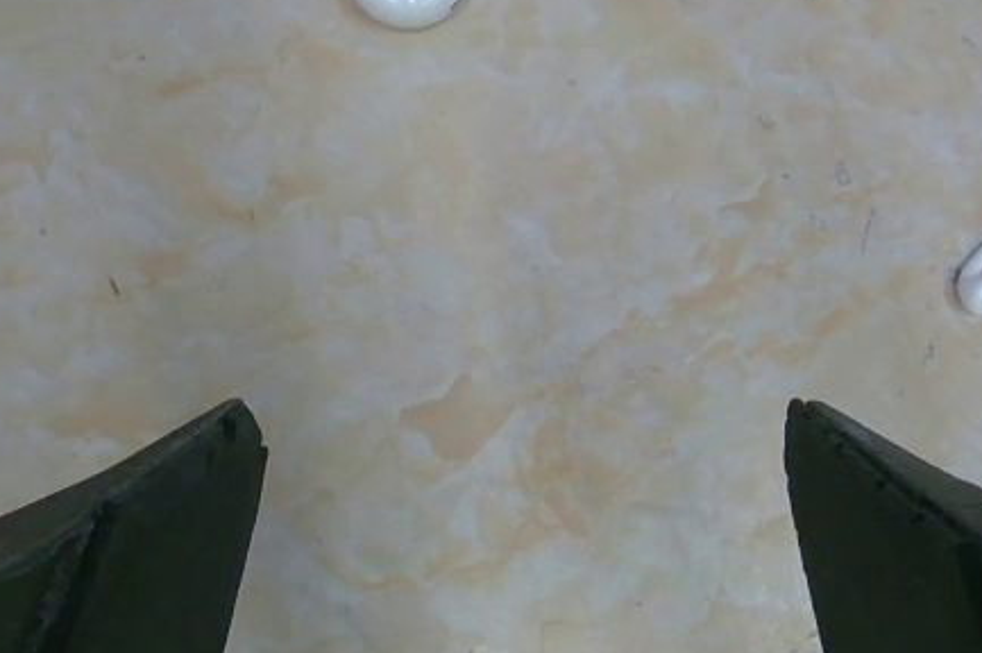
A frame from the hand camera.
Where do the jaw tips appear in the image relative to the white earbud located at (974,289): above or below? The jaw tips appear below the white earbud located at (974,289) in the image.
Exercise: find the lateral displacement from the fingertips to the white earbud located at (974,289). Looks like 7.1 inches right.
